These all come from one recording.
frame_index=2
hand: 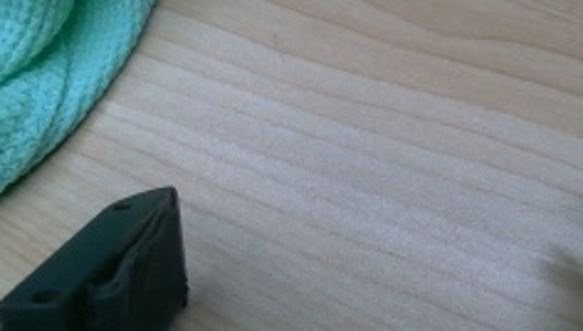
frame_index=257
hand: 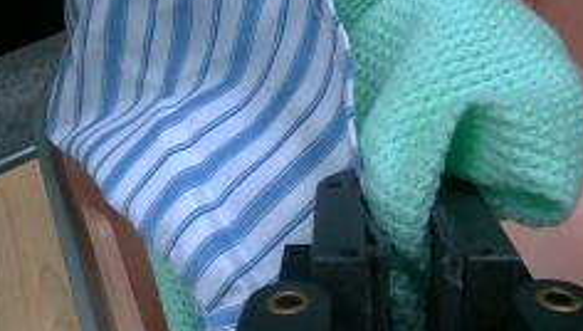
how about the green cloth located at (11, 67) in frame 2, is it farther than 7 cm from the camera Yes.
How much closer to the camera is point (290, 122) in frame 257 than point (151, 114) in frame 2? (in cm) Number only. 2.2
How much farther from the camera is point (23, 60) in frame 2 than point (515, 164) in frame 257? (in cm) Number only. 4.1
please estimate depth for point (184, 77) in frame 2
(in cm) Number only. 13.0
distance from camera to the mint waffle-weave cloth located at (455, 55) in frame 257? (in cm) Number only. 8.0
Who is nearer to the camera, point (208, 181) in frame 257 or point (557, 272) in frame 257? point (208, 181) in frame 257
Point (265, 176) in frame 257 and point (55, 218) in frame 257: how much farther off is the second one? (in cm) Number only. 8.1
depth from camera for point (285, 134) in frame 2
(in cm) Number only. 12.0
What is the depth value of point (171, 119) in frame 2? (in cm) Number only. 12.5
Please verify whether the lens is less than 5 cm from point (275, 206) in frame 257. No.
